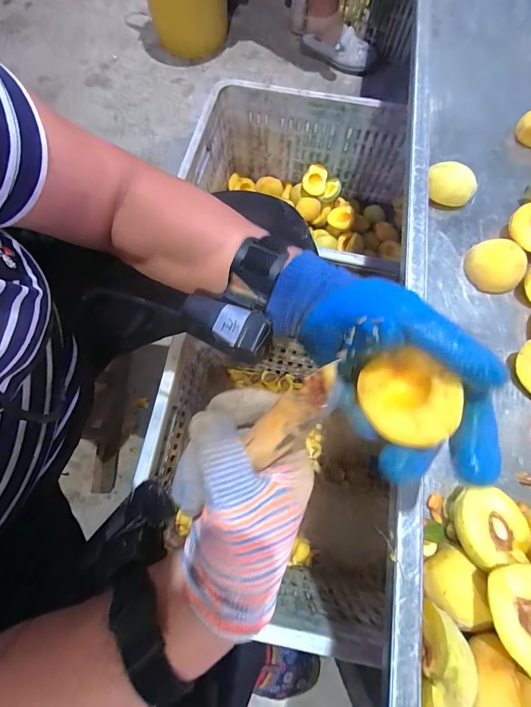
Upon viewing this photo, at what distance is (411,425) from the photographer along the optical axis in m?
0.213

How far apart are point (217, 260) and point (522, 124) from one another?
476mm

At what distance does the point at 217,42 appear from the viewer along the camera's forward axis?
105.5cm

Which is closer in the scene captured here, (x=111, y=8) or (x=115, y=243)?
(x=115, y=243)

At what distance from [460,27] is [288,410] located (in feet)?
2.390

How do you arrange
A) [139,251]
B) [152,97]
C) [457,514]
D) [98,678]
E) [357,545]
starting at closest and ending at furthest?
[98,678] < [139,251] < [457,514] < [357,545] < [152,97]

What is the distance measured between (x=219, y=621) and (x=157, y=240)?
0.811 ft

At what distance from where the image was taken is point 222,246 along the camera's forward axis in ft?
0.859

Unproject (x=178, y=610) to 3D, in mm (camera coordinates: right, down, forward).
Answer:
(-52, 147, 229)

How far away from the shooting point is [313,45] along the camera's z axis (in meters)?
1.006

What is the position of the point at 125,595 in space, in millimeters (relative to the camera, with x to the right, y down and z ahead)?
(-88, 147, 241)

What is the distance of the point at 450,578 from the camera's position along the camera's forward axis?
310 mm

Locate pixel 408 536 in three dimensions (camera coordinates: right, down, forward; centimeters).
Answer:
(10.5, 13.2, 29.2)

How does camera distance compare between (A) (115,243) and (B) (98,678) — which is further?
(A) (115,243)

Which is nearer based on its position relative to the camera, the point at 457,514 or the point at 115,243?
the point at 115,243

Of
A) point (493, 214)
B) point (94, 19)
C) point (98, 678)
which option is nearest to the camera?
point (98, 678)

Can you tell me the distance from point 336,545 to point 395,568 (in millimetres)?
391

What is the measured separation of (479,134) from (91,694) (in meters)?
0.659

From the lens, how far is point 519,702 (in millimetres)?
267

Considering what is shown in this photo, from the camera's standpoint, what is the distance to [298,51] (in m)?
1.039

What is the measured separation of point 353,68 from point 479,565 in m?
1.229

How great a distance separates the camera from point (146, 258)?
0.285 metres

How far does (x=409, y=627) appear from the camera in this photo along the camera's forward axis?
277mm
